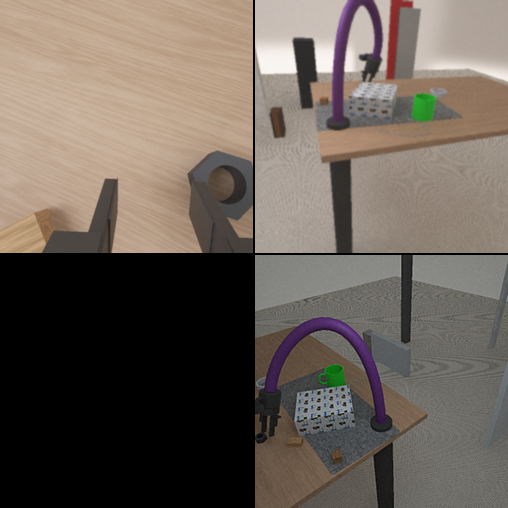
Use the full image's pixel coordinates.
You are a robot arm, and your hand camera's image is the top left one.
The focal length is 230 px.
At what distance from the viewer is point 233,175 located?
161 millimetres

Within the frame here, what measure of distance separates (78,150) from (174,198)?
0.079 meters

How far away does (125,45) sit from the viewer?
0.635 ft

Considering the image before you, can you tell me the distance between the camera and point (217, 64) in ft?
0.604

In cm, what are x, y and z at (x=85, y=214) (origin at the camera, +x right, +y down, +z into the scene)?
(-2.9, 6.4, 16.6)

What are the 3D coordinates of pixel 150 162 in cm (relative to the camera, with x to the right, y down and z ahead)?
(1.8, 2.7, 17.1)

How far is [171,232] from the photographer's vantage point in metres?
0.159

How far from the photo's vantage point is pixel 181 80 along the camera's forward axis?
183 millimetres

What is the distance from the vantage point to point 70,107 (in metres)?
0.185

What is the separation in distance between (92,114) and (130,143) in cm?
3.8

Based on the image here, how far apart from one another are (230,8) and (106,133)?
5.89 inches

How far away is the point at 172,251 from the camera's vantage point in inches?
6.17

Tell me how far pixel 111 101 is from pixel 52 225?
0.329ft

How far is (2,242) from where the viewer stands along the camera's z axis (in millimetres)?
146
